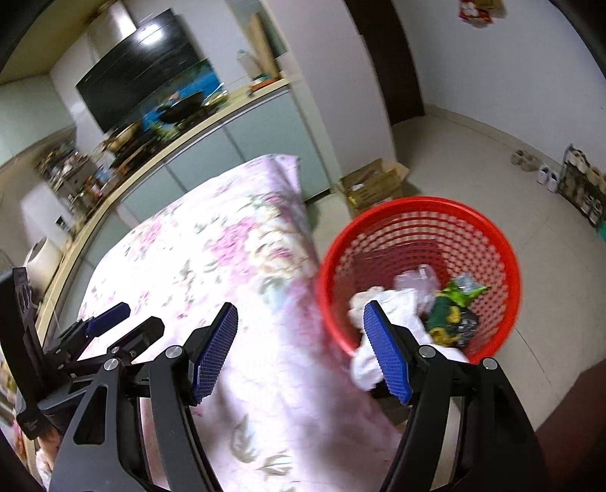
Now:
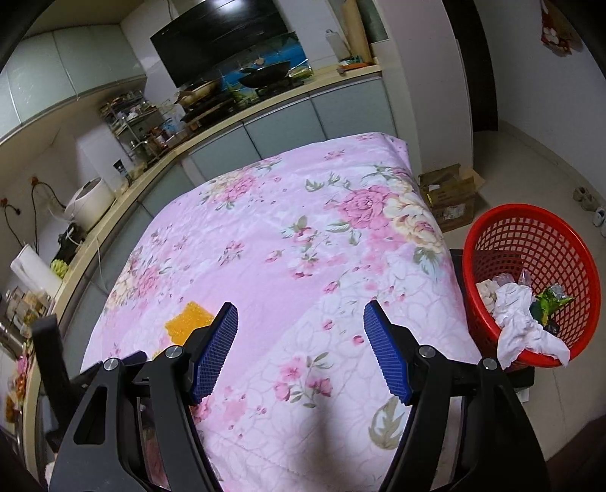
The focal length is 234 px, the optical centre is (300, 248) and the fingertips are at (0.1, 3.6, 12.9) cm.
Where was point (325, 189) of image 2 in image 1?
[208, 228]
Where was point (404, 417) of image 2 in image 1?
[257, 433]
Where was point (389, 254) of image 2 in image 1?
[241, 288]
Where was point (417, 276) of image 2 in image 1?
[258, 308]
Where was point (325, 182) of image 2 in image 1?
[209, 221]
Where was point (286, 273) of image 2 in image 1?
[173, 316]
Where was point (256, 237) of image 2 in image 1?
[158, 285]
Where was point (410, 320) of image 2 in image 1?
[250, 350]
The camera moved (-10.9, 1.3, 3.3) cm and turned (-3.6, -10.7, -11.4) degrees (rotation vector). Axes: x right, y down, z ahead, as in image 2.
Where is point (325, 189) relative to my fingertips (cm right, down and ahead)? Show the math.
Same point in image 1: (208, 228)
Lens distortion: too large to triangulate
Depth by eye ≈ 34.3 cm
Right of the camera ≈ 3.8 cm
Down from the camera ≈ -9.0 cm
From the fingertips = (right, down, depth) - fingertips = (3.8, -9.0, 34.3) - (0.1, 3.6, 12.9) = (3.7, -12.6, 21.4) cm
Would closing now pinch that exact spot? no
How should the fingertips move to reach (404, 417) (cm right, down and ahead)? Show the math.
Same point in image 1: (257, 433)
Lens distortion: too large to triangulate
Depth by eye ≈ 11.7 cm
Right of the camera ≈ 7.1 cm
Down from the camera ≈ 11.6 cm
From the fingertips = (right, down, depth) - fingertips = (7.1, 11.6, 11.7) - (0.1, 3.6, 12.9) = (7.0, 8.0, -1.2) cm
Would closing now pinch that exact spot? no
